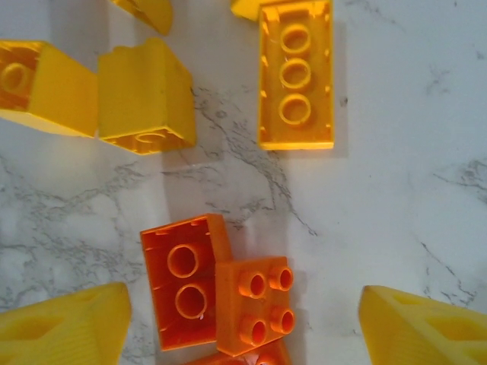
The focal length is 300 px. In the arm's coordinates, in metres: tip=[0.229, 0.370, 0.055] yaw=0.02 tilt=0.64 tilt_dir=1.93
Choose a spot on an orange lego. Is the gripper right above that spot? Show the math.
Orange lego: pixel (256, 315)
Spot straight below the gripper: (254, 292)
Offset right in the picture ≈ 0.000 m
Offset up in the picture ≈ -0.008 m
Picture right, in the arm's axes = (cos(yaw), sin(yaw)) = (cos(0.02), sin(0.02)) = (1.000, 0.020)
Picture up, in the arm's axes = (-sin(yaw), cos(yaw)) = (-0.020, 1.000)
Move = offset right × picture right + offset up × picture up = 0.000 × (1.000, 0.020) + (-0.008) × (-0.020, 1.000) = (0.000, -0.008) m
Goal = tip + move = (0.229, 0.370) + (0.000, -0.008) = (0.229, 0.362) m
Length of the move = √(0.000² + (-0.008)²) = 0.008 m
Lined up (within 0.02 m)? 0.008 < 0.02, so yes
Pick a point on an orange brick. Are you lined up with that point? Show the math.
Orange brick: pixel (272, 353)
Spot straight below the gripper: (254, 292)
Offset right in the picture ≈ 0.003 m
Offset up in the picture ≈ -0.025 m
Picture right, in the arm's axes = (cos(yaw), sin(yaw)) = (cos(0.02), sin(0.02)) = (1.000, 0.020)
Picture up, in the arm's axes = (-sin(yaw), cos(yaw)) = (-0.020, 1.000)
Move = offset right × picture right + offset up × picture up = 0.003 × (1.000, 0.020) + (-0.025) × (-0.020, 1.000) = (0.004, -0.025) m
Goal = tip + move = (0.229, 0.370) + (0.004, -0.025) = (0.233, 0.345) m
Length of the move = √(0.004² + (-0.025)²) = 0.025 m
Lined up (within 0.02 m)? 0.025 ≥ 0.02, so no
